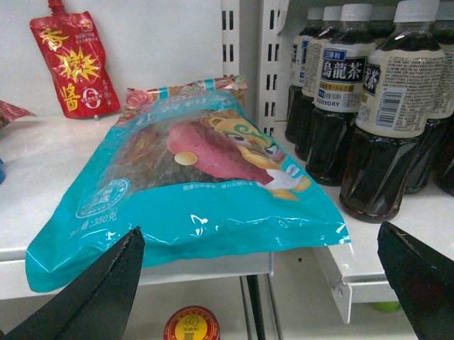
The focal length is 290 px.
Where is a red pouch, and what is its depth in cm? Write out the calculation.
Position in the image: (70, 64)
Opposite edges: (48, 69), (104, 47)
Size in pixels = √((104 - 48)² + (69 - 47)²) = 60 px
Actual size ≈ 9.2 cm
Depth = focal length · actual size / size in pixels = 290 · 9.2 / 60 = 44.5 cm
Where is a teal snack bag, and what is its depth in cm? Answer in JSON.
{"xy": [198, 190], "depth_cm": 20.6}
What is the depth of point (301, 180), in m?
0.232
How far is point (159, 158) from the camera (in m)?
0.250
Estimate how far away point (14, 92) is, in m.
0.460
